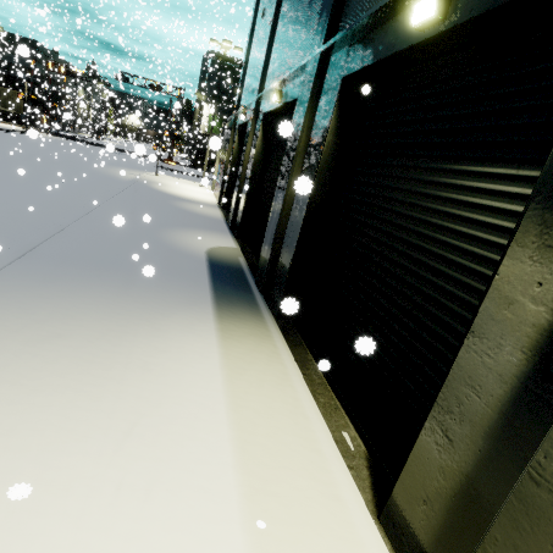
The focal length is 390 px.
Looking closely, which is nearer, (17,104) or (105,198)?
(105,198)

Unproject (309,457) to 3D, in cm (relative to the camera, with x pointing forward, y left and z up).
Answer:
(399, -34, -194)

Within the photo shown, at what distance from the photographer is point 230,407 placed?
4.50m

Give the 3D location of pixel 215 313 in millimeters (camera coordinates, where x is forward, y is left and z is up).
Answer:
(7261, 1170, -718)

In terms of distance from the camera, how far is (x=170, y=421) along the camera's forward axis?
3967mm

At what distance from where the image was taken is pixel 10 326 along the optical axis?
4.97 metres

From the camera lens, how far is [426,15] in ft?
14.7

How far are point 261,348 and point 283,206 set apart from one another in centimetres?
356

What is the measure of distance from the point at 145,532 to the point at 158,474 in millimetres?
599

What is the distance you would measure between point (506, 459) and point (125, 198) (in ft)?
58.1

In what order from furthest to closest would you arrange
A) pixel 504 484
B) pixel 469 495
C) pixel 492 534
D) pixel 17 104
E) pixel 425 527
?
pixel 17 104
pixel 425 527
pixel 469 495
pixel 504 484
pixel 492 534

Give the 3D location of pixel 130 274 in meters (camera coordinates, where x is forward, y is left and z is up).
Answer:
(8.14, 3.11, 0.02)

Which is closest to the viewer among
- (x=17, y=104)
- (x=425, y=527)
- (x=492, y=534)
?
(x=492, y=534)

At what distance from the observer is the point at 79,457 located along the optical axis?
319 centimetres

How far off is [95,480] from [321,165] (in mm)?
6232

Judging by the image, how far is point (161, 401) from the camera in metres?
4.28

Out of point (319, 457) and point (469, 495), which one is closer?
point (469, 495)

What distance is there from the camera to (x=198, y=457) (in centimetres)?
357

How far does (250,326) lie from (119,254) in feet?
13.9

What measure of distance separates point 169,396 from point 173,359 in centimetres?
89

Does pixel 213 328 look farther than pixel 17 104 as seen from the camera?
No

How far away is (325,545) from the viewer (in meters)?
3.00

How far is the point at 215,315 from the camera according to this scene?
23.5 feet
